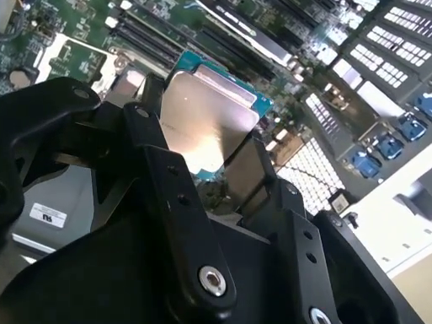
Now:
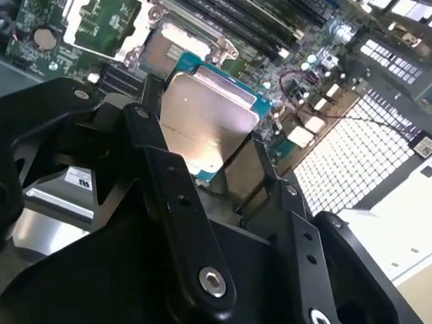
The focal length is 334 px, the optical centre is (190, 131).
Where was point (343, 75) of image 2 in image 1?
[291, 122]
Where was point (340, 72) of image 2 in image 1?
[289, 118]
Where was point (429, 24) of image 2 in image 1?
[357, 91]
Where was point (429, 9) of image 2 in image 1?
[358, 77]
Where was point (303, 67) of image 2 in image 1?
hidden
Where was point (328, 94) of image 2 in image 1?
[278, 137]
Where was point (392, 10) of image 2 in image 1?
[333, 68]
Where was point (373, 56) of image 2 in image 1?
[313, 110]
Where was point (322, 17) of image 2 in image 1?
[270, 72]
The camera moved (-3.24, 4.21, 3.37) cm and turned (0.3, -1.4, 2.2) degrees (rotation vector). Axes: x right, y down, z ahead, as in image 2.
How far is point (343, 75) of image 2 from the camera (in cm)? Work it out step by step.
In image 1: (291, 122)
Lens distortion: small
With the camera's turn undone = (291, 122) rotated by (-0.3, 1.4, -2.2) degrees = (300, 120)
Parallax in y = 120 - 75 = 45 px
Pixels from centre = 120 - 131 = -11 px
Depth = (focal length * move down - pixels from centre * move ahead) / parallax = (334 * 4.21 - (-11) * 3.37) / 45 = (1406.14 - (-37.07)) / 45 = 1443.21 / 45 = 32.1 cm
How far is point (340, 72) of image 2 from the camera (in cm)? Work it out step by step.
In image 1: (289, 118)
Lens distortion: small
With the camera's turn undone = (289, 118) rotated by (-0.3, 1.4, -2.2) degrees = (297, 116)
Parallax in y = 116 - 72 = 44 px
Pixels from centre = 116 - 131 = -15 px
Depth = (focal length * move down - pixels from centre * move ahead) / parallax = (334 * 4.21 - (-15) * 3.37) / 44 = (1406.14 - (-50.55)) / 44 = 1456.69 / 44 = 33.1 cm
